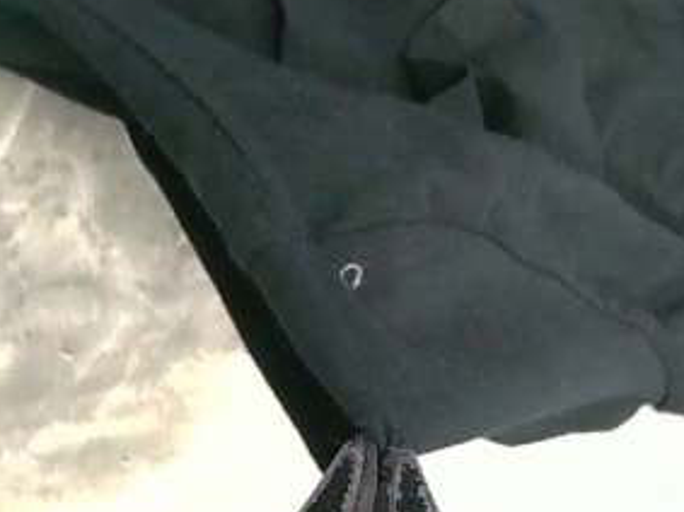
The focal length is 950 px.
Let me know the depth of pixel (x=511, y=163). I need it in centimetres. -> I'd say 31.3 cm.
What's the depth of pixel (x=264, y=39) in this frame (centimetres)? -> Approximately 27.1 cm.
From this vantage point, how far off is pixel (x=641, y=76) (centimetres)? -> Around 35.7 cm.
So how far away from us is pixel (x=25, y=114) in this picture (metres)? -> It's 0.252 m away.
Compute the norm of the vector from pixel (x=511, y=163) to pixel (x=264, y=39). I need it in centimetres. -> They're about 9.2 cm apart.
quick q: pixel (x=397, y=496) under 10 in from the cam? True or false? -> True.
